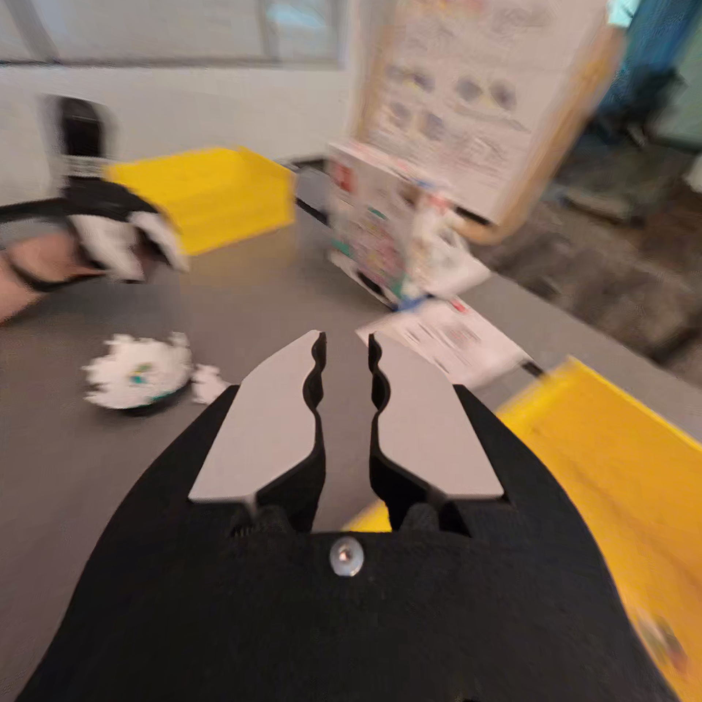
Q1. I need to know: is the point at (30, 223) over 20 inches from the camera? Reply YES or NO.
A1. YES

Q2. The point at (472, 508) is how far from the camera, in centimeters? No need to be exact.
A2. Approximately 6 centimeters

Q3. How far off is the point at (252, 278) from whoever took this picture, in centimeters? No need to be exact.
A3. Approximately 53 centimeters

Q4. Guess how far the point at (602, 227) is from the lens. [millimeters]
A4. Approximately 2485 millimeters

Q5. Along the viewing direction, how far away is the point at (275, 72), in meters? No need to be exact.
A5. Approximately 2.52 meters

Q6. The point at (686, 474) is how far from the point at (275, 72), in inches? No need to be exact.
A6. Approximately 137 inches

